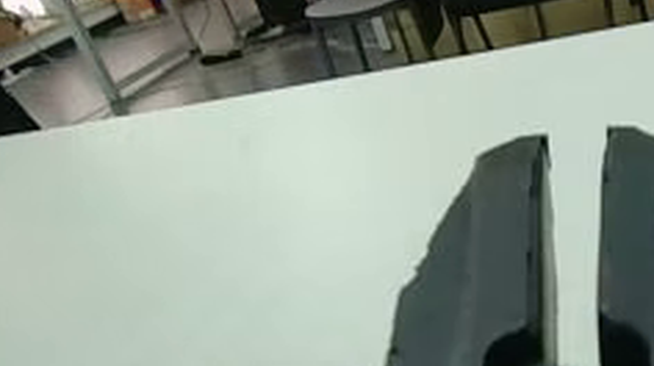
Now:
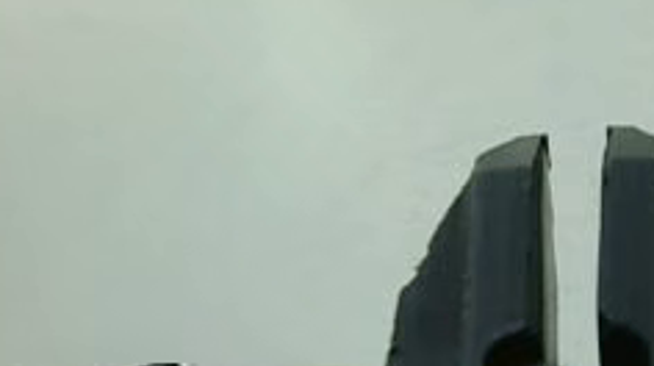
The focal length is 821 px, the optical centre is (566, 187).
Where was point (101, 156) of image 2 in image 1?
[132, 345]
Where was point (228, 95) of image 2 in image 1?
[257, 282]
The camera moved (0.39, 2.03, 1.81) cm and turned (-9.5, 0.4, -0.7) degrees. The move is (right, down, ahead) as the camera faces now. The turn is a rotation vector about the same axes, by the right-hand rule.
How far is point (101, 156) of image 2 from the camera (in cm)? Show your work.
Match in image 1: (132, 345)
Lens distortion: small
Corrected for the turn = (132, 345) rotated by (9.5, -0.4, 0.7) degrees = (131, 202)
Disparity in y = 202 - 156 = 46 px
Pixels from centre = 202 - 187 = 15 px
Depth = (focal length * move down - pixels from centre * move ahead) / disparity = (821 * 2.03 - 15 * 1.81) / 46 = (1666.63 - 27.15) / 46 = 1639.48 / 46 = 35.6 cm
